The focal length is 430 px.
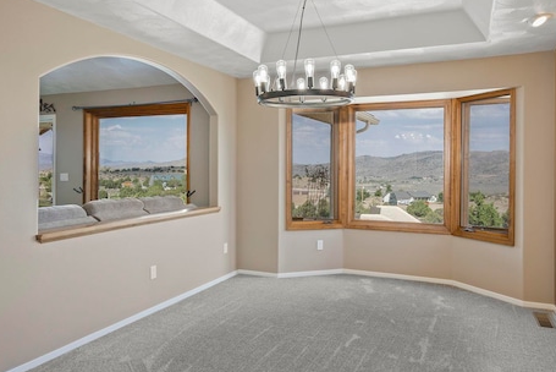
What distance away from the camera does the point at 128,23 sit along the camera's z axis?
11.5 feet

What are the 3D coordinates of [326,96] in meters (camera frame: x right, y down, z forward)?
(0.36, -0.66, 3.15)

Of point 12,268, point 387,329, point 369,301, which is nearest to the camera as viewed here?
point 12,268

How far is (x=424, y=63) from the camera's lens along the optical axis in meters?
4.70

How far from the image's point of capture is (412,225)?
5.29 metres

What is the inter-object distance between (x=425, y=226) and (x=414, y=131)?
1.19 metres

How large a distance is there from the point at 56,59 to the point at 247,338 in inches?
102

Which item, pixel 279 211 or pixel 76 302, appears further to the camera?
pixel 279 211

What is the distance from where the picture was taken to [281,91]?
10.5 ft

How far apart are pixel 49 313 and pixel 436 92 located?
419cm

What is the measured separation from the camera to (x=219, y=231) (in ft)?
17.6

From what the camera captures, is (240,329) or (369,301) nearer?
(240,329)

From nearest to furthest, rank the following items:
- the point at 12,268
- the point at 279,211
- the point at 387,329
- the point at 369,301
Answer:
1. the point at 12,268
2. the point at 387,329
3. the point at 369,301
4. the point at 279,211

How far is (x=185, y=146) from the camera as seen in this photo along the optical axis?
616 cm

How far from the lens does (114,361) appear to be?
3.21 m

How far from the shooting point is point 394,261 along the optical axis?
17.5 ft

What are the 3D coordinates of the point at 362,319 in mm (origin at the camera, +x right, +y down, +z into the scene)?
(764, 1202, 3945)

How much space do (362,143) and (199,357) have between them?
339 cm

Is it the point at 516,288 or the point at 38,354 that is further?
the point at 516,288

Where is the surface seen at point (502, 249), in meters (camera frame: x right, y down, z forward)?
(2.35, 0.66, 4.48)

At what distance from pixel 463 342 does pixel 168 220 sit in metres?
2.93

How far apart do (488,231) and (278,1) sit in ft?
10.8

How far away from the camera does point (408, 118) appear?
17.6ft
